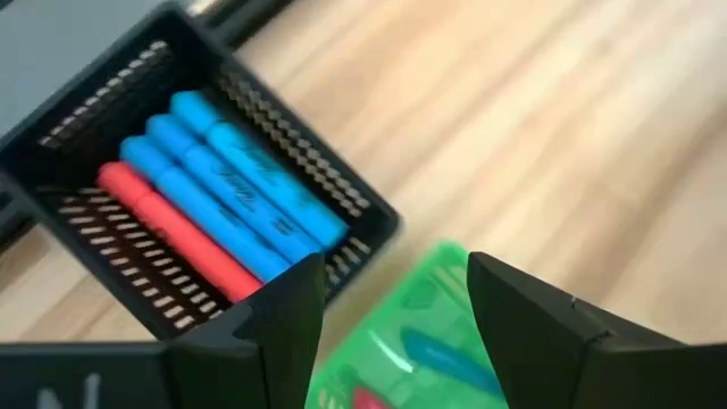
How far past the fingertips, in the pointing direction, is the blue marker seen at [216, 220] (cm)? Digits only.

9.2

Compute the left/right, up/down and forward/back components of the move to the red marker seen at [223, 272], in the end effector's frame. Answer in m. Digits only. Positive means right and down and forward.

[-0.091, 0.048, 0.084]

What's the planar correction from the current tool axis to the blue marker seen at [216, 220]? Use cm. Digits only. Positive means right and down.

[-9.4, 2.1]

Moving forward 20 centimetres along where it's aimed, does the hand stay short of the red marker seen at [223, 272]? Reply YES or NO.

NO

